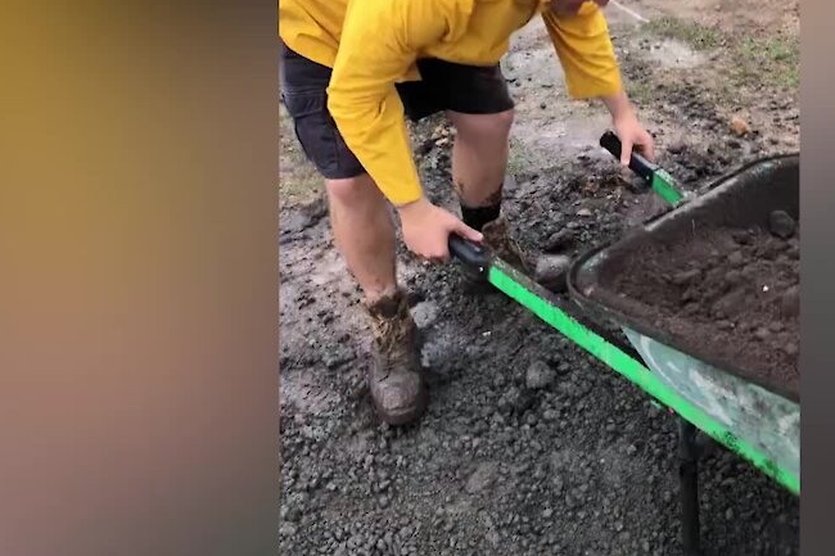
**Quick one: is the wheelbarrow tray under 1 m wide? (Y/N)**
Y

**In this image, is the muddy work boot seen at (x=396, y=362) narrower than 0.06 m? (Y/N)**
N

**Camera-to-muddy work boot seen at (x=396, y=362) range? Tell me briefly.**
Depth: 2.5 m.

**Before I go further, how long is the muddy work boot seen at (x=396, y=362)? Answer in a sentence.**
I'd say 0.3 m.

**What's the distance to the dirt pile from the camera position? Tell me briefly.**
Maybe 2.4 m.

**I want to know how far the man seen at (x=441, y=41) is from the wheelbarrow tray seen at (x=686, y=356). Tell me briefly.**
Close to 0.9 m.

